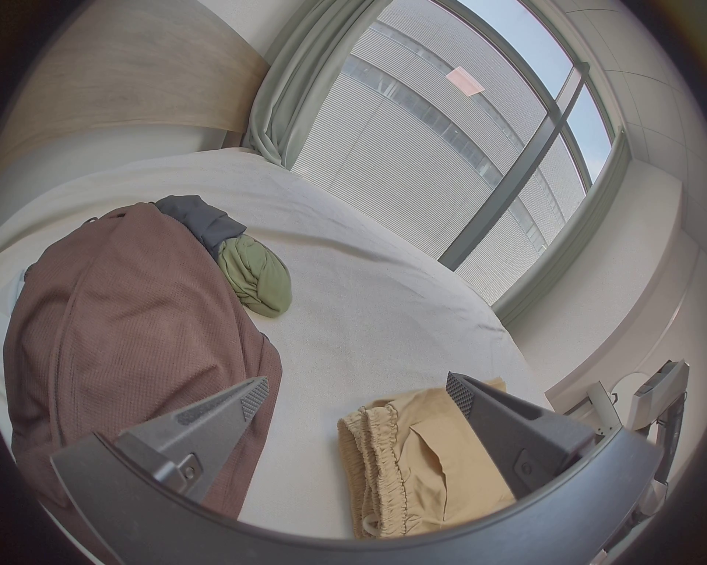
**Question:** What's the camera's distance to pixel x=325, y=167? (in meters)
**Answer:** 1.045 m

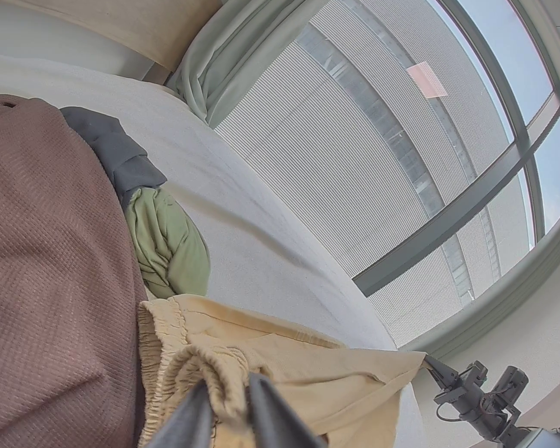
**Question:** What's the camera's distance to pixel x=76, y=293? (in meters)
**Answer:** 0.087 m

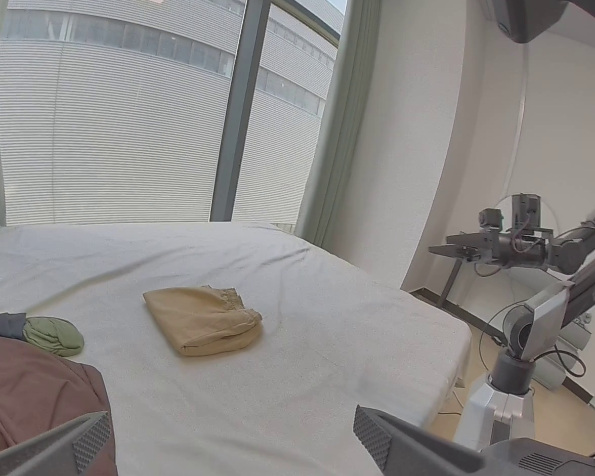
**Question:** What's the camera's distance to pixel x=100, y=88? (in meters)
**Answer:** 1.016 m

